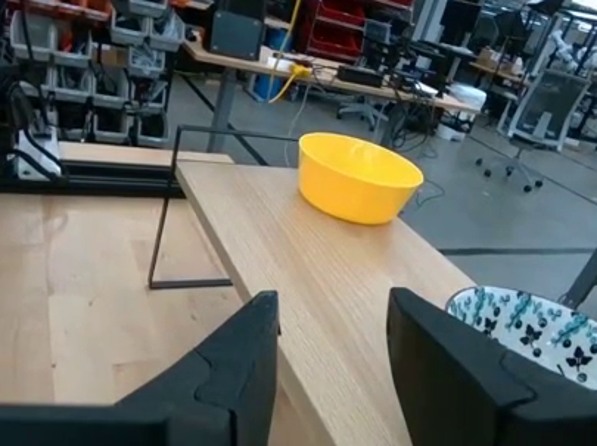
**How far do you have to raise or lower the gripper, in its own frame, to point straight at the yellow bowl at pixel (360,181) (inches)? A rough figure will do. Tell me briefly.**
It's 2 inches down.

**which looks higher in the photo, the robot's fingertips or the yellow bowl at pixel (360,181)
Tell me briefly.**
The yellow bowl at pixel (360,181) is higher in the photo.

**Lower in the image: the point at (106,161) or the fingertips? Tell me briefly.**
The fingertips are lower in the image.

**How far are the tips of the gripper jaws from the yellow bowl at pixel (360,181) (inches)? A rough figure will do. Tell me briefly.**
About 12 inches.

